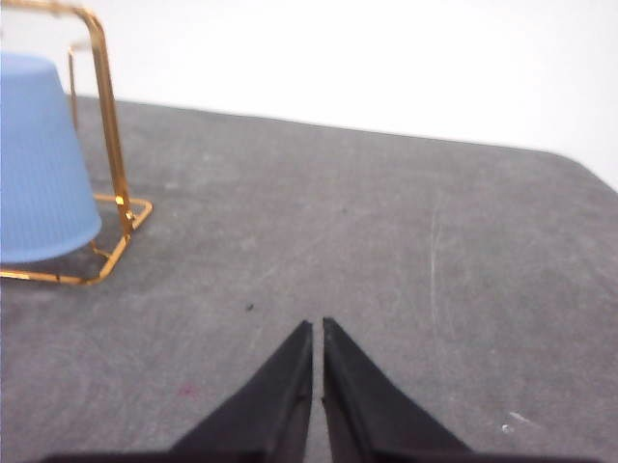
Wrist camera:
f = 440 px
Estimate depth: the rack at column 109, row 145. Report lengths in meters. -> approximately 0.325 meters
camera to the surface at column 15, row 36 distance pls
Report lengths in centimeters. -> approximately 65.3 centimeters
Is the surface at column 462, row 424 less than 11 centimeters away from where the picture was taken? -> nope
